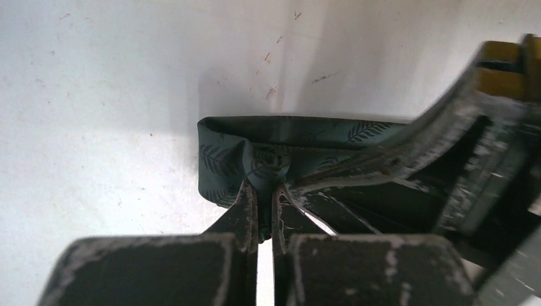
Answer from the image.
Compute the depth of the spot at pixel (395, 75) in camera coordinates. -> 17.4cm
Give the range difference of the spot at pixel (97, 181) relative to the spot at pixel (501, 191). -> 8.7cm
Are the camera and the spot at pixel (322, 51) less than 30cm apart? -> yes
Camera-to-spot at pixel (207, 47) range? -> 14.5cm
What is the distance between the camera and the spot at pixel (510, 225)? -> 8.6cm
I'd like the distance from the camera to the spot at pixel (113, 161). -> 16.1cm
